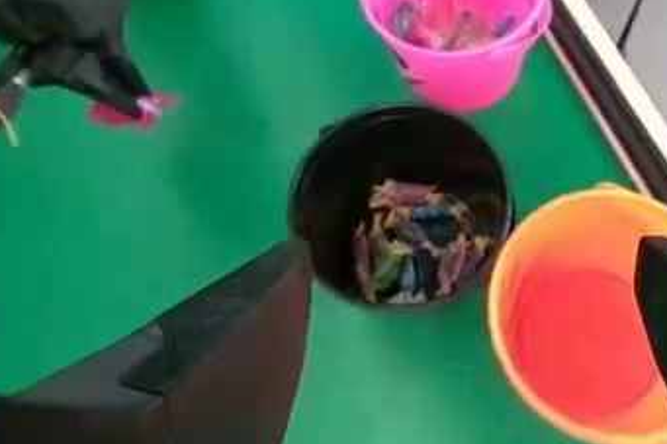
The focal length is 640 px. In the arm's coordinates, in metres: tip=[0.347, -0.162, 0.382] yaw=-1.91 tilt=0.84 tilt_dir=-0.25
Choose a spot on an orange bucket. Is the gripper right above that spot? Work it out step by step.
Orange bucket: at (599, 321)
Spot straight below the gripper: (494, 431)
Gap right in the image ≈ 0.083 m
Gap up in the image ≈ 0.075 m
Image right, in the arm's axes = (cos(yaw), sin(yaw)) = (cos(-1.91), sin(-1.91)) = (-0.333, -0.943)
Image up, in the arm's axes = (-sin(yaw), cos(yaw)) = (0.943, -0.333)
Move = gap right × image right + gap up × image up = 0.083 × (-0.333, -0.943) + 0.075 × (0.943, -0.333) = (0.043, -0.103) m
Target = tip + move = (0.347, -0.162) + (0.043, -0.103) = (0.390, -0.265) m
Length of the move = √(0.043² + (-0.103)²) = 0.112 m
Lined up (within 0.02 m)? 0.112 ≥ 0.02, so no
